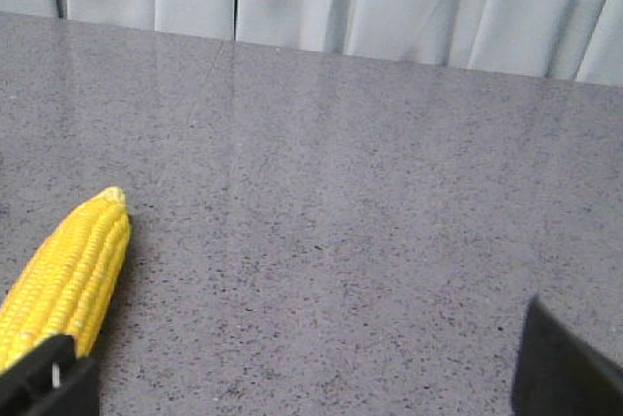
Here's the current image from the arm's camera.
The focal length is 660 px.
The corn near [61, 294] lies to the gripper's left.
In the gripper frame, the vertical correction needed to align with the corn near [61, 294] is 4 inches down.
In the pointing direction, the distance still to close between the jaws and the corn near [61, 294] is 8 inches.
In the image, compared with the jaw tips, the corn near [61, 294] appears higher.
